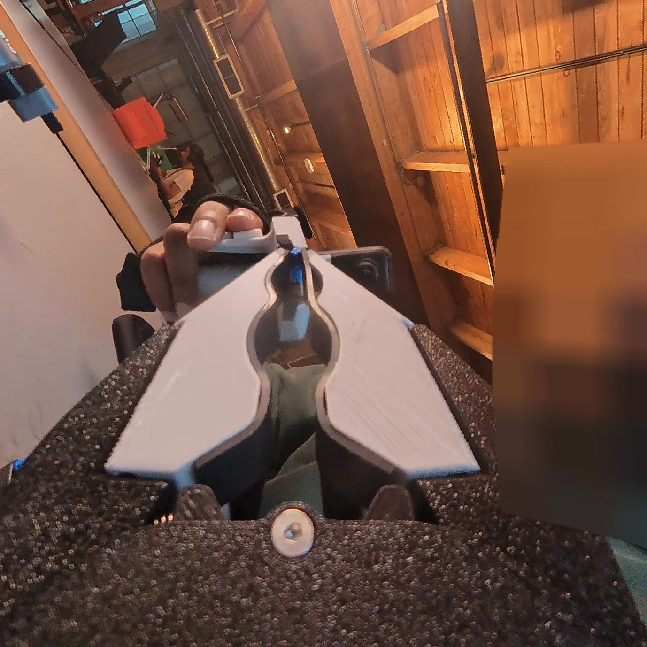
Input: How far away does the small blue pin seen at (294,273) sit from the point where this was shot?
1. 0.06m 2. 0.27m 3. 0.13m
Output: 3
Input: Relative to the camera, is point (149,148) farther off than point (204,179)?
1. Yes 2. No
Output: 2
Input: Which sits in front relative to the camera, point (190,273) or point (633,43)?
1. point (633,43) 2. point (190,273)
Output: 2
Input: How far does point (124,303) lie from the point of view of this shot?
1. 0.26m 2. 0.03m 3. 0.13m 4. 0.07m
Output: 1
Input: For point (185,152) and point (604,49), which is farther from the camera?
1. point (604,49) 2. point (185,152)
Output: 2
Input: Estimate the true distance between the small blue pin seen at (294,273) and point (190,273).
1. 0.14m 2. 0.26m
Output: 1
